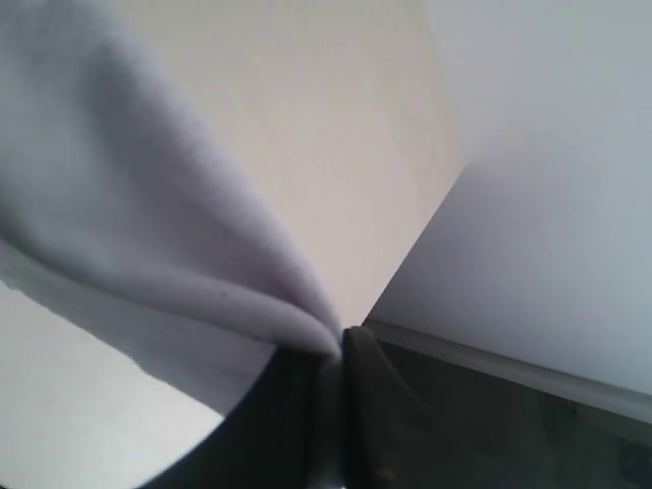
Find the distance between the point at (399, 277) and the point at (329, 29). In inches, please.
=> 29.8 in
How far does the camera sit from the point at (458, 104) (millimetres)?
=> 785 mm
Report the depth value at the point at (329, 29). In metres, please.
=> 0.558 m
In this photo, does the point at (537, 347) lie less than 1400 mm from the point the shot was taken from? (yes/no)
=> Yes
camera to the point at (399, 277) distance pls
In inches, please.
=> 47.5 in
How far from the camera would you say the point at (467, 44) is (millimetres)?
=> 710 mm
